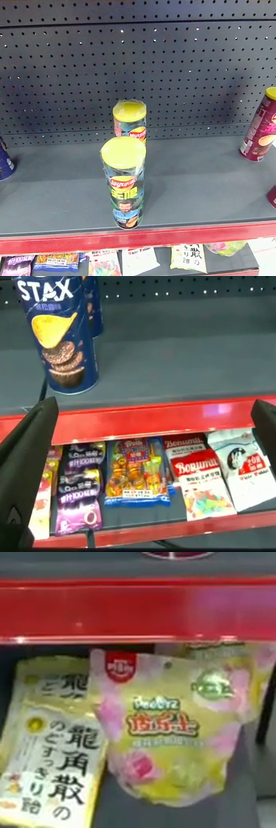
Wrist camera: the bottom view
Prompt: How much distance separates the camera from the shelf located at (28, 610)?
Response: 12.3 inches

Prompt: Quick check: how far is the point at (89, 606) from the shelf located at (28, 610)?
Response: 1.4 inches

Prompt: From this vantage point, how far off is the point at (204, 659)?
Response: 21.9 inches

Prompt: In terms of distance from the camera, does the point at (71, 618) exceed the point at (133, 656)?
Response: no

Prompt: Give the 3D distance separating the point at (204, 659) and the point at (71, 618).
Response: 10.4 inches

